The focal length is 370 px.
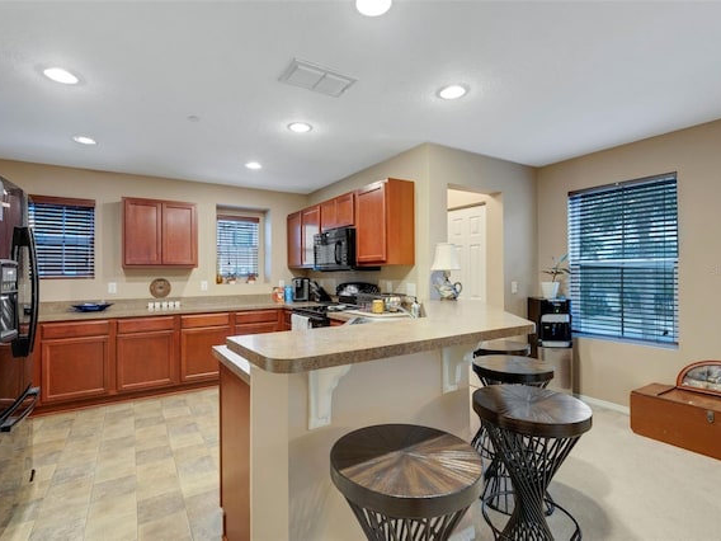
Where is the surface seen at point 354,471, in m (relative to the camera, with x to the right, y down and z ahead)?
(-0.02, 0.56, 1.03)

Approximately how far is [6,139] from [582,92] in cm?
454

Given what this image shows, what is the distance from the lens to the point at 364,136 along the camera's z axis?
10.6 feet

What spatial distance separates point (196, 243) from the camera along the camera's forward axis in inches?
176

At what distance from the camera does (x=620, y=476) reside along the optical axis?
2.40m

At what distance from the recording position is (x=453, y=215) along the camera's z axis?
4.77 m

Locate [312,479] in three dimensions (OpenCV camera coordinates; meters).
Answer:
(-0.18, 0.77, 1.37)

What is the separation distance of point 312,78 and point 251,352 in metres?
1.82

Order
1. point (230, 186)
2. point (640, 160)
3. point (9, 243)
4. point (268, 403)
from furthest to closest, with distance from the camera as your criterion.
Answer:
point (230, 186) > point (640, 160) > point (9, 243) > point (268, 403)

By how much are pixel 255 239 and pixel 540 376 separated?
4288mm

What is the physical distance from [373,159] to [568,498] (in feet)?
10.4

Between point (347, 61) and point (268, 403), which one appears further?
point (347, 61)

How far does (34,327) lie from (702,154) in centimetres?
488

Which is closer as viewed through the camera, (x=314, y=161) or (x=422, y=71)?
(x=422, y=71)

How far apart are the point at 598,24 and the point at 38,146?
436cm

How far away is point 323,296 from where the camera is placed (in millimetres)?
5166

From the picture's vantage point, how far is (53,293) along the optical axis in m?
3.92

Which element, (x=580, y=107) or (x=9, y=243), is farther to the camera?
(x=580, y=107)

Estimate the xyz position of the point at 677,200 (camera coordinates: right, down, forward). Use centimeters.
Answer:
(266, -59, 323)

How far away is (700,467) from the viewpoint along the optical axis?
2531mm

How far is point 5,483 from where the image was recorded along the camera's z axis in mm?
1792

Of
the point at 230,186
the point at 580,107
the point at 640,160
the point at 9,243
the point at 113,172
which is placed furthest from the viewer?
the point at 230,186

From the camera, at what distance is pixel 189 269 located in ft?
15.4
